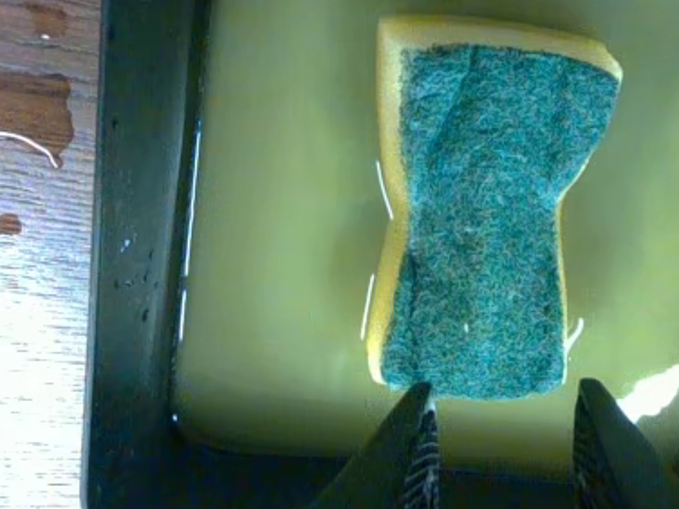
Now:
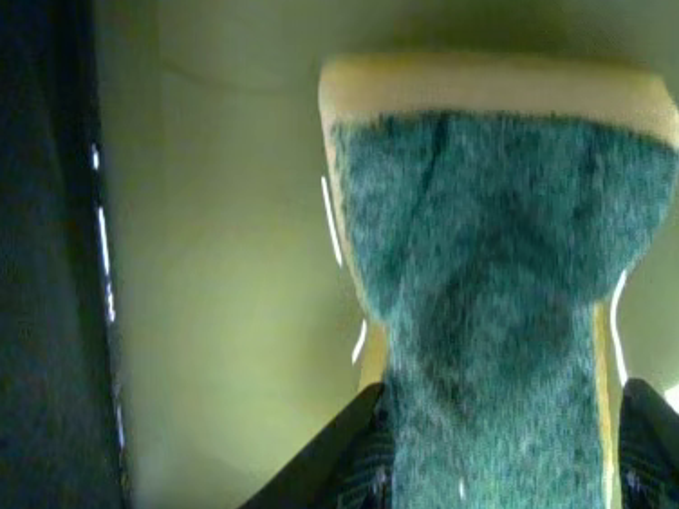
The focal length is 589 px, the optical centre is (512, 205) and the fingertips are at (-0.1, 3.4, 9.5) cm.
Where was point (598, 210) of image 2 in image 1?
[569, 113]
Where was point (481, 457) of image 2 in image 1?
[483, 297]
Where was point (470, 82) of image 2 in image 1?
[485, 37]
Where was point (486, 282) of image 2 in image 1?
[496, 160]
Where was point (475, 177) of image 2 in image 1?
[494, 86]
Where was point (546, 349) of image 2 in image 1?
[527, 223]
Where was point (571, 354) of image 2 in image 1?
[542, 234]
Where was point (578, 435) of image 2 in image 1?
[546, 295]
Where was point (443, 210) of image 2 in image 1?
[469, 110]
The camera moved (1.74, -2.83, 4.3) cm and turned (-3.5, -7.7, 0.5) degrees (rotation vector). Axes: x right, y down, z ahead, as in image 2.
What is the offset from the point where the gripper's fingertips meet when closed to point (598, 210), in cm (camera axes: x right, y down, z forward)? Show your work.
Match in image 1: (569, 113)
Lens distortion: small
Without the rotation = (569, 113) rotated by (3.5, 7.7, -0.5) degrees = (651, 72)
Parallax in y = 72 - 210 = -138 px
Pixels from centre = 72 - 205 = -133 px
Depth = (focal length * move down - pixels from centre * move ahead) / parallax = (589 * (-2.83) - (-133) * 4.3) / (-138) = (-1666.87 - (-571.9)) / (-138) = -1094.97 / (-138) = 7.9 cm
Right of the camera = (x - centre x) * depth / focal length = (598 - 512) * 7.9 / 589 = 1.2 cm
Down from the camera = (y - centre y) * depth / focal length = (210 - 205) * 7.9 / 589 = 0.1 cm
From the fingertips = (right, down, depth) - fingertips = (1.2, 0.1, 7.9) - (-0.1, 3.4, 9.5) = (1.3, -3.3, -1.6) cm
Between the fingers? no
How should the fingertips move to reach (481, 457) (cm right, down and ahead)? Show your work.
Match in image 1: (483, 297)
Lens distortion: small
Without the rotation = (483, 297) rotated by (3.5, 7.7, -0.5) degrees = (563, 260)
Parallax in y = 260 - 457 = -197 px
Pixels from centre = 260 - 205 = 55 px
Depth = (focal length * move down - pixels from centre * move ahead) / parallax = (589 * (-2.83) - 55 * 4.3) / (-197) = (-1666.87 - 236.5) / (-197) = -1903.37 / (-197) = 9.7 cm
Right of the camera = (x - centre x) * depth / focal length = (481 - 512) * 9.7 / 589 = -0.5 cm
Down from the camera = (y - centre y) * depth / focal length = (457 - 205) * 9.7 / 589 = 4.2 cm
From the fingertips = (right, down, depth) - fingertips = (-0.5, 4.2, 9.7) - (-0.1, 3.4, 9.5) = (-0.4, 0.8, 0.2) cm
Between the fingers? yes
